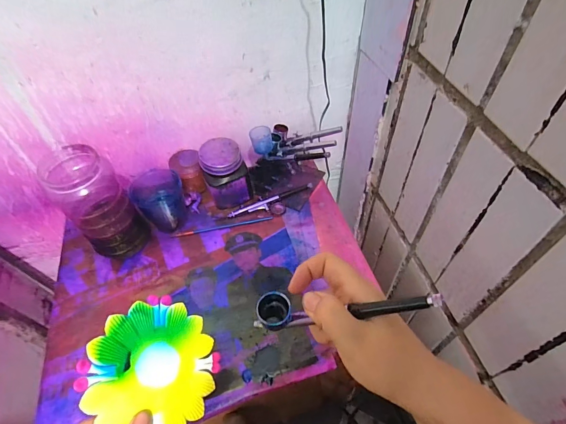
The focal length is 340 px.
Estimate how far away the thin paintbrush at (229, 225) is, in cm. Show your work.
Opposite edges: (172, 236), (274, 217)
True size across the view ≈ 16.6 cm
Size in the image = √((274 - 172)² + (236 - 217)²) = 104 px
Distance from the camera = focal length × true size / size in the image = 340 × 16.6 / 104 = 54.3 cm
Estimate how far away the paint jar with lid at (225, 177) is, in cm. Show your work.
Opposite edges: (214, 138), (237, 206)
True size across the view ≈ 11.7 cm
Size in the image = √((237 - 214)² + (206 - 138)²) = 72 px
Distance from the camera = focal length × true size / size in the image = 340 × 11.7 / 72 = 55.2 cm
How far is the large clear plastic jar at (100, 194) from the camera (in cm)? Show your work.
Opposite edges: (54, 151), (140, 249)
True size across the view ≈ 18.2 cm
Size in the image = √((140 - 54)² + (249 - 151)²) = 130 px
Distance from the camera = focal length × true size / size in the image = 340 × 18.2 / 130 = 47.6 cm
